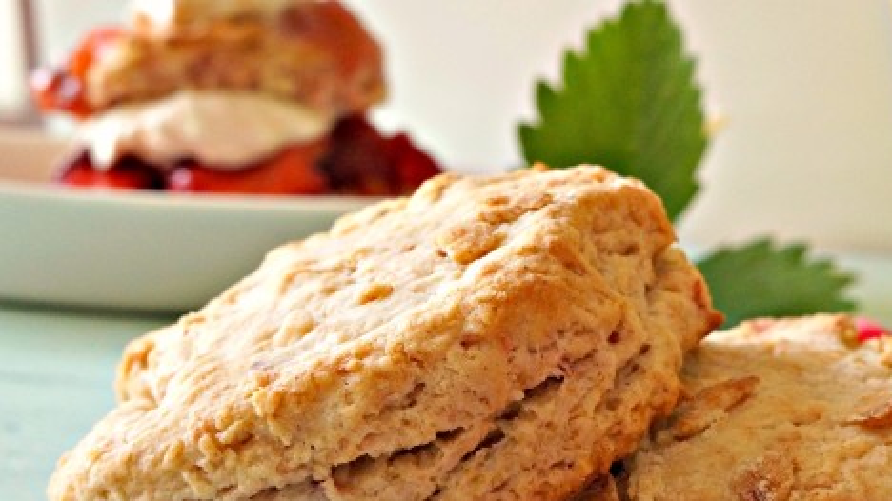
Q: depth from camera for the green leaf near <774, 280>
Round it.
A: approximately 34 centimeters
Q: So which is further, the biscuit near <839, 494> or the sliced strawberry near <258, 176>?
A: the sliced strawberry
